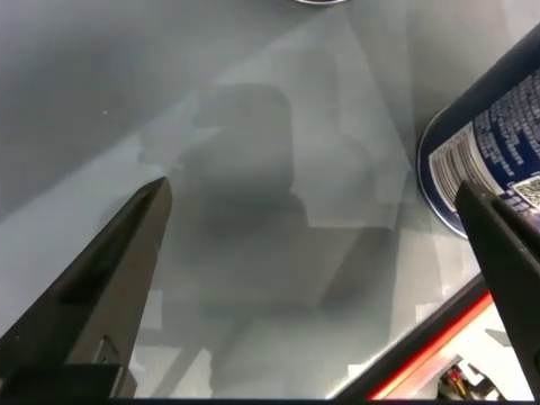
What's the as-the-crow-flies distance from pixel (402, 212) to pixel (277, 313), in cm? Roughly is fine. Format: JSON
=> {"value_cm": 7}
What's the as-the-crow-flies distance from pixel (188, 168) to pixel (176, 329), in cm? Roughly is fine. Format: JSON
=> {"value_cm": 7}
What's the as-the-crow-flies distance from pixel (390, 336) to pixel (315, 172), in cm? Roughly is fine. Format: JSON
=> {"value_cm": 8}
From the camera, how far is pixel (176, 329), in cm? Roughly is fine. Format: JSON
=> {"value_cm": 15}
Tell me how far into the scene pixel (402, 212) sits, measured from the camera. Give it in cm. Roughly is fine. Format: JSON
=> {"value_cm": 16}
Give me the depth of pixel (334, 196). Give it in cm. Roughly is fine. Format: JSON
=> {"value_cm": 16}
